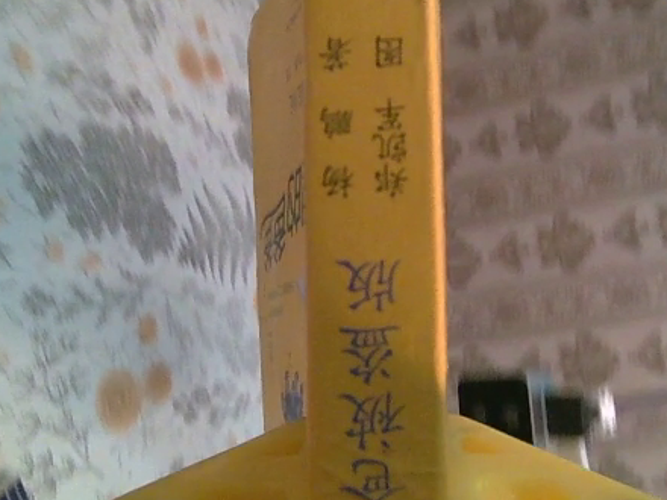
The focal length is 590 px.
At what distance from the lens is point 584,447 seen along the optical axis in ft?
0.885

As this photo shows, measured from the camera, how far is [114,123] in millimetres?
432

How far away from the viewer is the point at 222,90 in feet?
1.925

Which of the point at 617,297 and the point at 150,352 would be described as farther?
the point at 617,297

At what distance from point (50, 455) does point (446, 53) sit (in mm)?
628

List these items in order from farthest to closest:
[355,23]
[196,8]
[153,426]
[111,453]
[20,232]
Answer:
[196,8] → [153,426] → [111,453] → [20,232] → [355,23]

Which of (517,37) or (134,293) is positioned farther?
(517,37)

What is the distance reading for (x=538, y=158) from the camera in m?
0.703

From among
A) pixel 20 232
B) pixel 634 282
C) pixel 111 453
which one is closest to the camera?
pixel 20 232

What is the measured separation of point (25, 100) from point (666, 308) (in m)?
0.652

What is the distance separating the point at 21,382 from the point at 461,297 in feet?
1.701

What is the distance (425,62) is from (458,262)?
0.691 meters

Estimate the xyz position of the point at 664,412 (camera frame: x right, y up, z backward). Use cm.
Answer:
(37.4, -18.4, -64.7)

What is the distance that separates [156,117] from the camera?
18.88 inches

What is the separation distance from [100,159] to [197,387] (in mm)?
186

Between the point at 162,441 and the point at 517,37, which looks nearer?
the point at 162,441

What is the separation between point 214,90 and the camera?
574mm

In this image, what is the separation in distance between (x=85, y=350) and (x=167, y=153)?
18.1cm

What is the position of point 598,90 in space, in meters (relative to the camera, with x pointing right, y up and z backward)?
(0.317, 0.191, -0.681)

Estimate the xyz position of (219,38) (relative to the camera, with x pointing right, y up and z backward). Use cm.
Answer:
(-11.6, 21.5, -59.8)

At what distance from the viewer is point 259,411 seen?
0.550 metres

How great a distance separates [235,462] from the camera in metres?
0.077

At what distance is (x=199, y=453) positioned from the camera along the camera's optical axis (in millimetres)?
458
